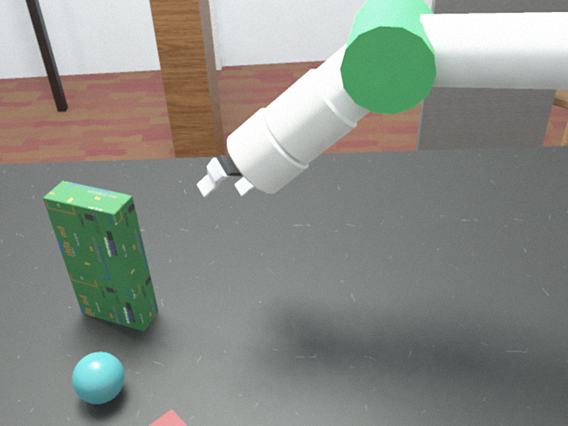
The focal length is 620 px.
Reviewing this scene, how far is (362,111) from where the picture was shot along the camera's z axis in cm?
60.9

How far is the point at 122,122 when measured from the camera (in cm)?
261.7

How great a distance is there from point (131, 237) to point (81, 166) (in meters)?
0.444

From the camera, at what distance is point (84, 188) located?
0.712 meters

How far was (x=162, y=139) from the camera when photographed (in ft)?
8.180

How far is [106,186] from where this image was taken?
41.36 inches

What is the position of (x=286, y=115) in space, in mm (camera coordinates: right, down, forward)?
(2, -98, 616)

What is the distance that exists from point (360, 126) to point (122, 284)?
189.8cm

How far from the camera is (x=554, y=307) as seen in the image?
2.613 ft

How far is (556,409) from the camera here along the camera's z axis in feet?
2.221

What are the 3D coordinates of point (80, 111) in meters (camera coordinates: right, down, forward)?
(-0.894, -0.448, 2.710)

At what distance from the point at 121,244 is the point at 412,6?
15.77 inches

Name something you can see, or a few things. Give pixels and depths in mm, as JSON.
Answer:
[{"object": "box", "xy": [103, 253], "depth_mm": 720}, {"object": "ball", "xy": [98, 378], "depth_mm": 670}]

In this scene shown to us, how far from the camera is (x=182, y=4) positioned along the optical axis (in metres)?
1.756
